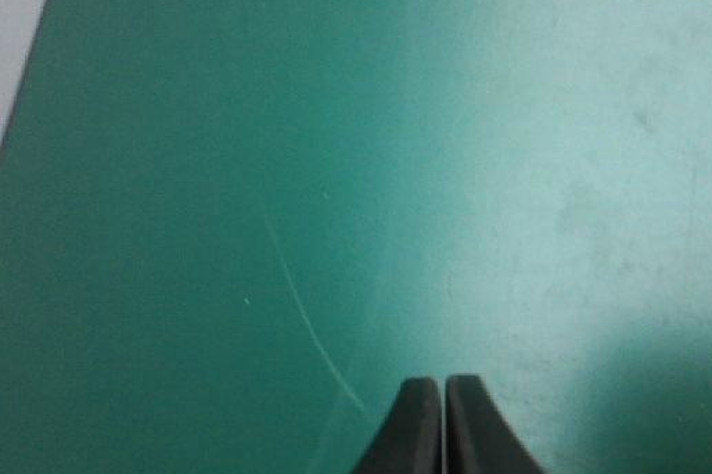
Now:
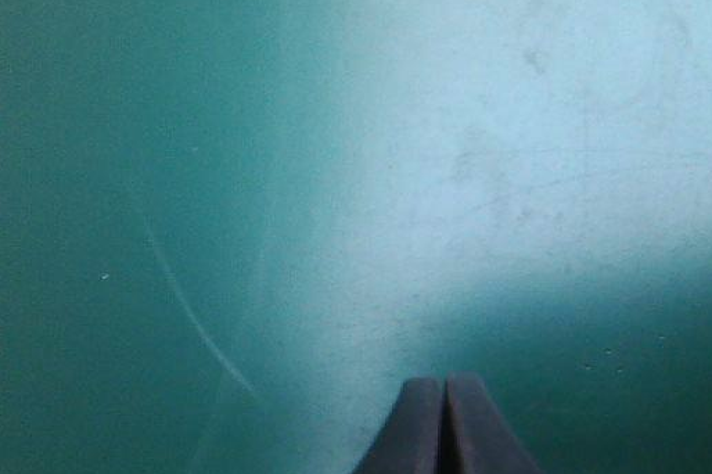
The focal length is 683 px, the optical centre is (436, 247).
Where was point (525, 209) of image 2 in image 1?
[625, 262]
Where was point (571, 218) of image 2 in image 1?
[671, 273]
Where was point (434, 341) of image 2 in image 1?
[528, 381]
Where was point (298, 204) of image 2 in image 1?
[413, 246]
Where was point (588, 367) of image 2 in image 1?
[678, 420]
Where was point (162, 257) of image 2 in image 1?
[296, 286]
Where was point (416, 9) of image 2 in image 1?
[532, 70]
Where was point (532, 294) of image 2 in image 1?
[626, 344]
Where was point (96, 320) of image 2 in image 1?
[240, 337]
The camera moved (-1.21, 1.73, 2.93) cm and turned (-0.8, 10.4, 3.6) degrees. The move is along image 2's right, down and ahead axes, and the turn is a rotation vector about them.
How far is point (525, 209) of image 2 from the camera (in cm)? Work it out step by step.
In image 1: (625, 262)
Lens distortion: small
Corrected for the turn = (625, 262) rotated by (0.8, -10.4, -3.6) degrees = (497, 244)
Parallax in y = 244 - 209 = 35 px
Pixels from centre = 244 - 247 = -3 px
Depth = (focal length · move down - pixels from centre · move ahead) / parallax = (683 · 1.73 - (-3) · 2.93) / 35 = (1181.59 - (-8.79)) / 35 = 1190.38 / 35 = 34.0 cm
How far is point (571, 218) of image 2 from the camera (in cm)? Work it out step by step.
In image 1: (671, 273)
Lens distortion: small
Corrected for the turn = (671, 273) rotated by (0.8, -10.4, -3.6) degrees = (540, 252)
Parallax in y = 252 - 218 = 34 px
Pixels from centre = 252 - 247 = 5 px
Depth = (focal length · move down - pixels from centre · move ahead) / parallax = (683 · 1.73 - 5 · 2.93) / 34 = (1181.59 - 14.65) / 34 = 1166.94 / 34 = 34.3 cm
